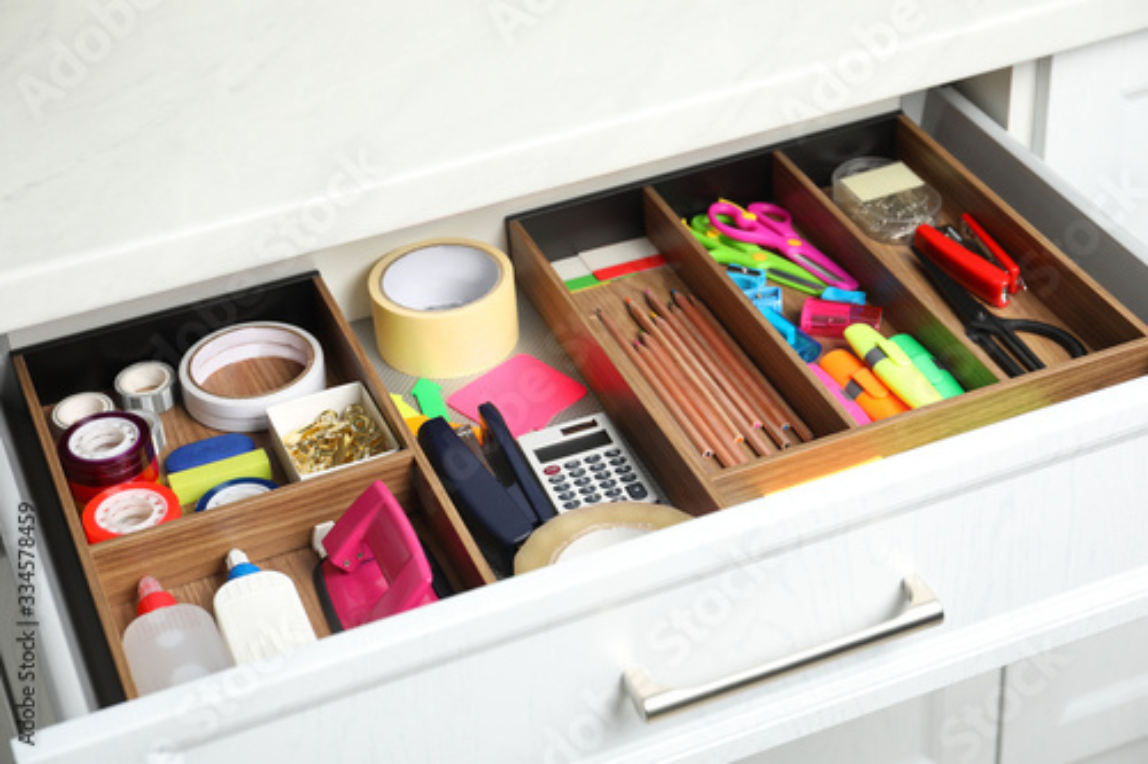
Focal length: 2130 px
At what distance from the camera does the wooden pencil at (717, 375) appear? 4.7 ft
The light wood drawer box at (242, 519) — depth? 4.4 ft
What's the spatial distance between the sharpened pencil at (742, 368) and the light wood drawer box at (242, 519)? 1.2 ft
